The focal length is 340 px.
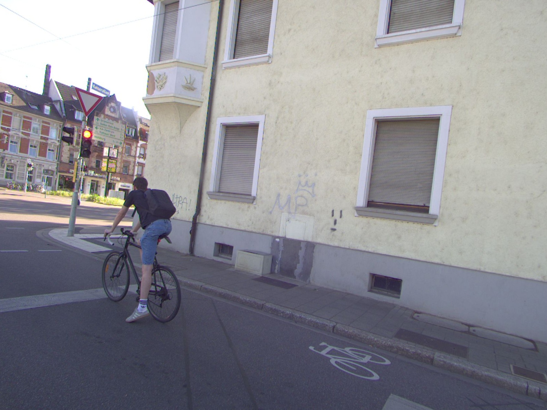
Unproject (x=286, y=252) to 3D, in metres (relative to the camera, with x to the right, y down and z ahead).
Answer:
(0.29, 1.02, 7.53)

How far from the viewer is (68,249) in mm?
8473

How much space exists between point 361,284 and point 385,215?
4.55ft

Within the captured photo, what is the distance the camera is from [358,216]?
682 centimetres

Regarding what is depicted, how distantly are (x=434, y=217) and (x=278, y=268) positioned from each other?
11.1ft

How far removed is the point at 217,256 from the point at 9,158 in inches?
2173

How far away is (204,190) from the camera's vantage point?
905cm

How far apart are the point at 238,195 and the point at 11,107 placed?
5594cm

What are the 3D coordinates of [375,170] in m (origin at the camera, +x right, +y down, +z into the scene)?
(2.08, -0.67, 6.85)

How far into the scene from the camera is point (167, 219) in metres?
4.35

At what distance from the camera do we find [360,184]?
22.4ft

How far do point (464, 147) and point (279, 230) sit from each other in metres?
4.02

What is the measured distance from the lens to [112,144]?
35.9 ft

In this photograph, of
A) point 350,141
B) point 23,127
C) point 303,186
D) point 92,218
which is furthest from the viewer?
point 23,127

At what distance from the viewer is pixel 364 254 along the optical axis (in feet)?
21.8

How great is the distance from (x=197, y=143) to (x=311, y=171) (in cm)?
358

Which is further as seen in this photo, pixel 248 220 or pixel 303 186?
pixel 248 220

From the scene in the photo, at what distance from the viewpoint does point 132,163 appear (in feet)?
217

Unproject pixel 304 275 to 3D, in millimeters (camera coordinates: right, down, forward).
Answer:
(672, 1457, 7239)

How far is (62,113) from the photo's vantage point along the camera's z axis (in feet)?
181

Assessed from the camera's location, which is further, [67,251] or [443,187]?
[67,251]

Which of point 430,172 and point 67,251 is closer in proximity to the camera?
point 430,172

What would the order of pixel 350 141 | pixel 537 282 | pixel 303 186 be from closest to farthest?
pixel 537 282 → pixel 350 141 → pixel 303 186
